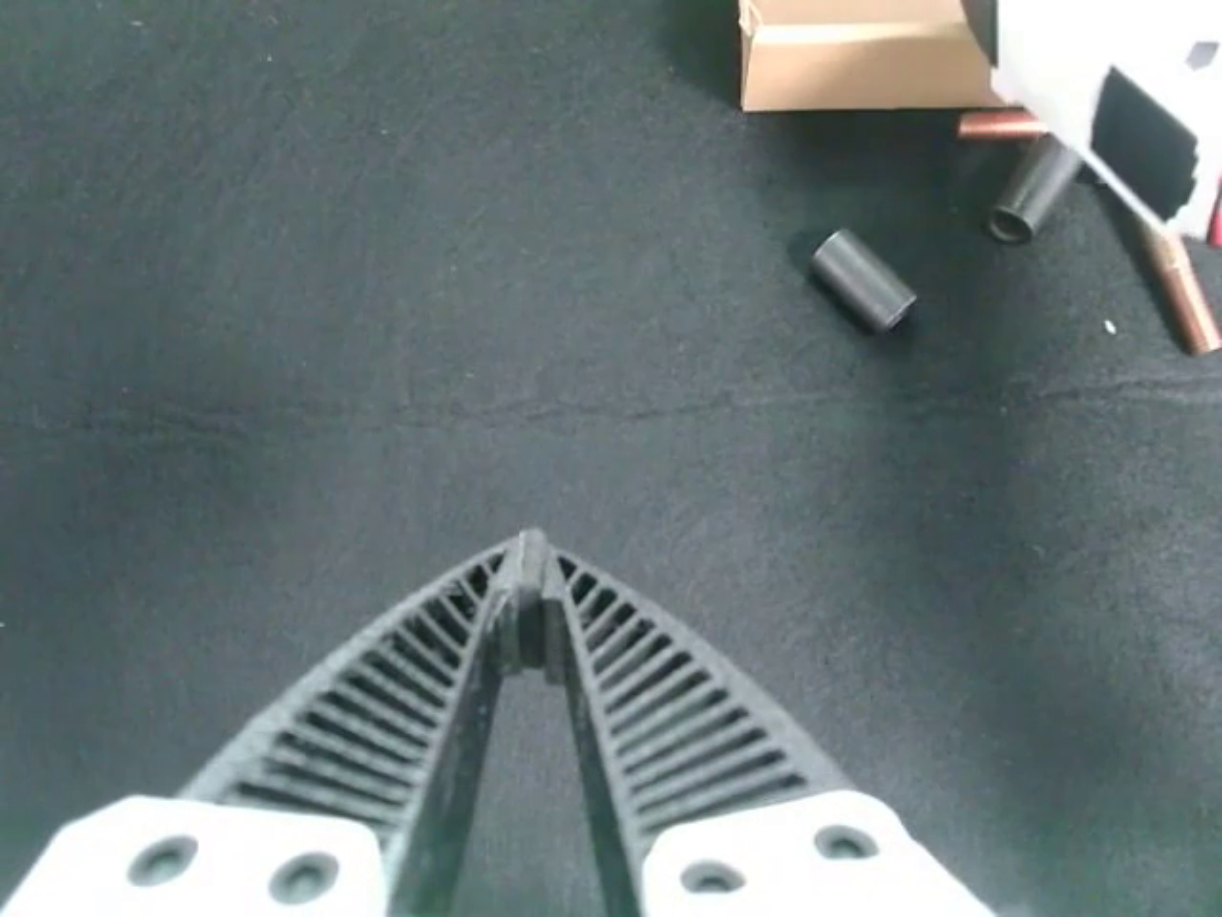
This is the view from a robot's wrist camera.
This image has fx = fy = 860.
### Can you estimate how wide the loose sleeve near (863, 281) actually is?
roughly 17 millimetres

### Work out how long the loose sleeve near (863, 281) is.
roughly 34 millimetres

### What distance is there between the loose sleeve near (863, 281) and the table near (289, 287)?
roughly 198 millimetres

